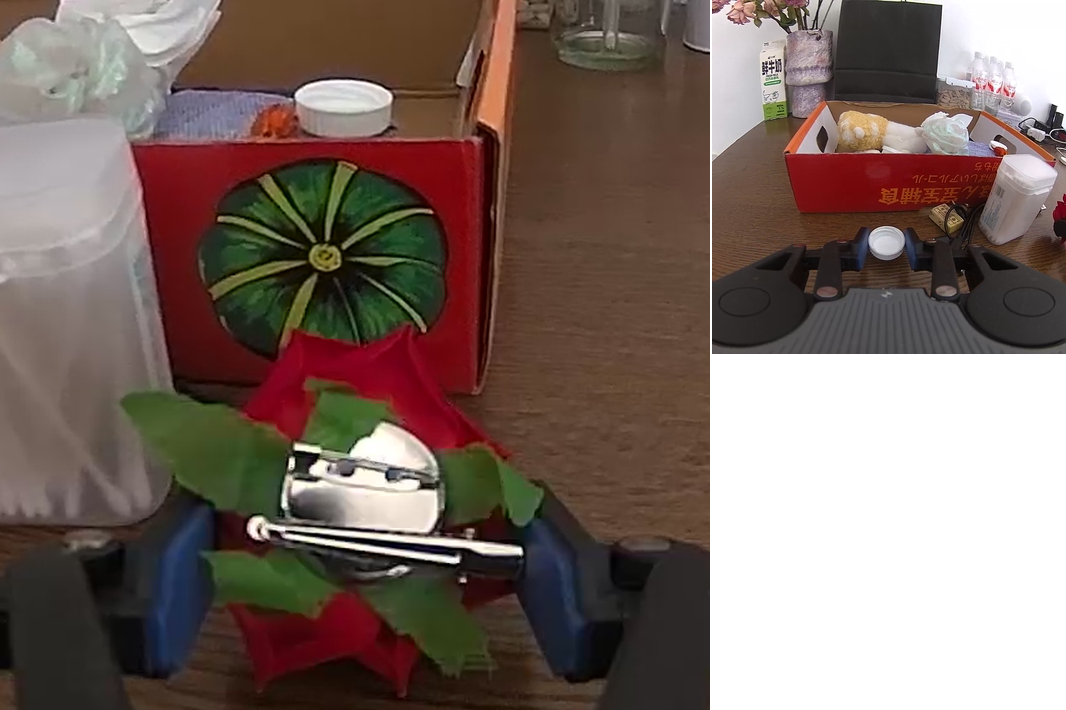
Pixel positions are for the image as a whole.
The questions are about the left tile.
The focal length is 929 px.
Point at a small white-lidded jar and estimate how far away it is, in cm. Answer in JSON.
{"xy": [345, 107], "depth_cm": 27.9}
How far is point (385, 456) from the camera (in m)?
0.14
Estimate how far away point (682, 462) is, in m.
0.21
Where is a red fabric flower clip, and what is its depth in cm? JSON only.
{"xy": [365, 502], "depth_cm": 12.9}
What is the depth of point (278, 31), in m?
0.42
